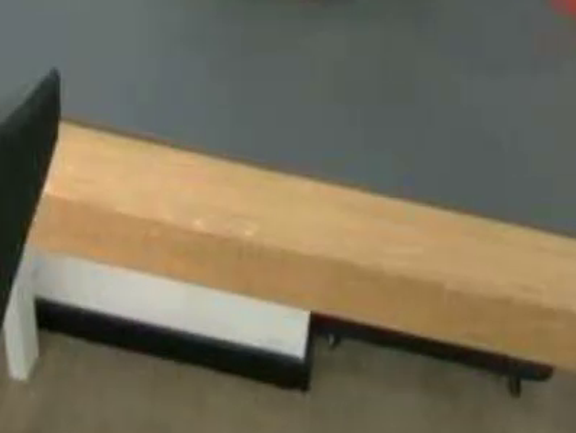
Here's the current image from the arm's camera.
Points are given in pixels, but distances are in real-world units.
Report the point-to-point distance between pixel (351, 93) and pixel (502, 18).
0.13 m.
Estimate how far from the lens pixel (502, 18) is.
0.41 m.
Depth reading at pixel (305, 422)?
1.23 m.
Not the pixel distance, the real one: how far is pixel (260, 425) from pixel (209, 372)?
0.12 m.
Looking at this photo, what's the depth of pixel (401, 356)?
1.35 m.
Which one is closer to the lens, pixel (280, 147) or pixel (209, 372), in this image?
Pixel (280, 147).
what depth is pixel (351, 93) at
0.33 m.
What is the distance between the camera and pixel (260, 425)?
1.21 m.
